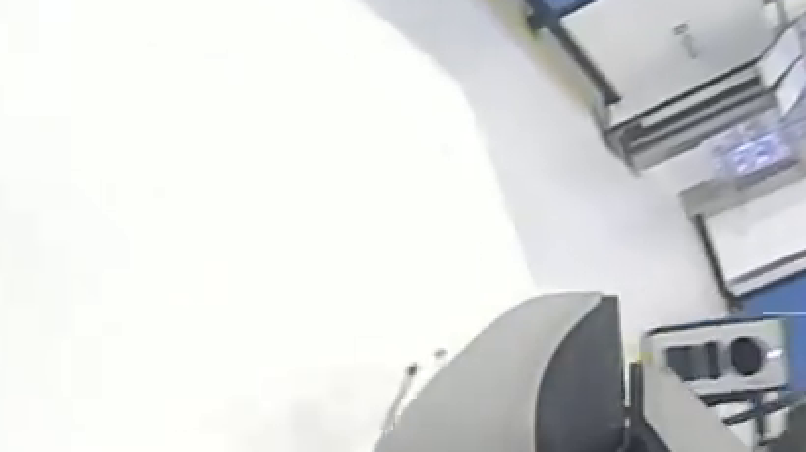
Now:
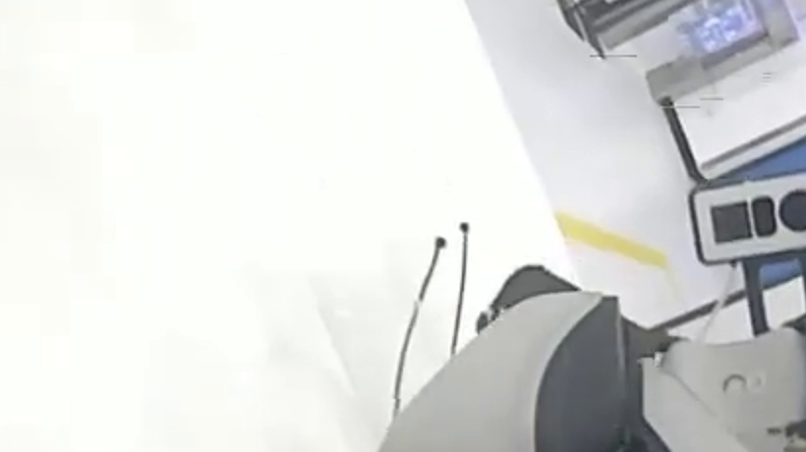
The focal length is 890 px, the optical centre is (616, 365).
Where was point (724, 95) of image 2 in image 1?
[755, 214]
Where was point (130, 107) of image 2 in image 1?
[147, 236]
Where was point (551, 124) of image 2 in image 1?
[584, 243]
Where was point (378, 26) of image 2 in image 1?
[396, 161]
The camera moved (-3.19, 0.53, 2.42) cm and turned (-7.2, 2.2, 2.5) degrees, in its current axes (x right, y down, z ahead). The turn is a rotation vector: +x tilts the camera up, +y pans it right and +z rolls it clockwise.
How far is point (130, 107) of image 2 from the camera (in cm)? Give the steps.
In image 1: (147, 236)
Lens distortion: small
Corrected for the turn = (147, 236) rotated by (7.2, -2.2, -2.5) degrees = (82, 138)
Parallax in x = 82 - 130 = -48 px
Pixels from centre = 82 - 616 = -534 px
Depth = (focal length · move right - pixels from centre · move ahead) / parallax = (890 · (-3.19) - (-534) · 2.42) / (-48) = (-2839.1 - (-1292.28)) / (-48) = -1546.82 / (-48) = 32.2 cm
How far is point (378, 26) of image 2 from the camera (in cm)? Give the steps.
In image 1: (396, 161)
Lens distortion: small
Corrected for the turn = (396, 161) rotated by (7.2, -2.2, -2.5) degrees = (339, 47)
Parallax in x = 339 - 378 = -39 px
Pixels from centre = 339 - 616 = -277 px
Depth = (focal length · move right - pixels from centre · move ahead) / parallax = (890 · (-3.19) - (-277) · 2.42) / (-39) = (-2839.1 - (-670.34)) / (-39) = -2168.76 / (-39) = 55.6 cm
